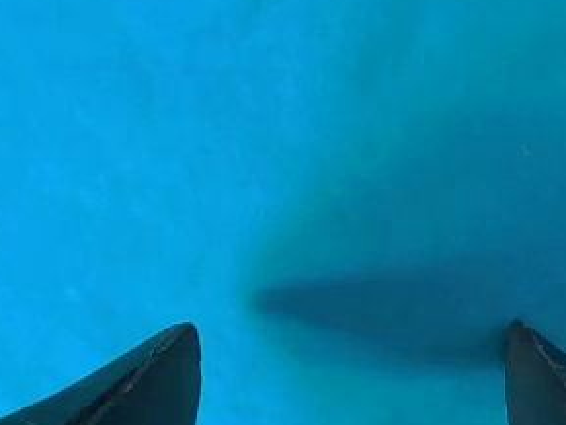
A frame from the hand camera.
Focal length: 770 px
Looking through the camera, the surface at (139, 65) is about 15.1 cm away.
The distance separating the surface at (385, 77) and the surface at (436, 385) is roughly 6.3 cm.
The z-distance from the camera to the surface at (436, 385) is 15.2 cm.
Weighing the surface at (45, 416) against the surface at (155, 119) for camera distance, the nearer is the surface at (45, 416).
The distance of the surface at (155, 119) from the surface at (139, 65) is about 1.1 cm.
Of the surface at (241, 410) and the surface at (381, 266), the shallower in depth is the surface at (381, 266).
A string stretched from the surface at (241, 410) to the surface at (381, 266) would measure 5.2 cm.
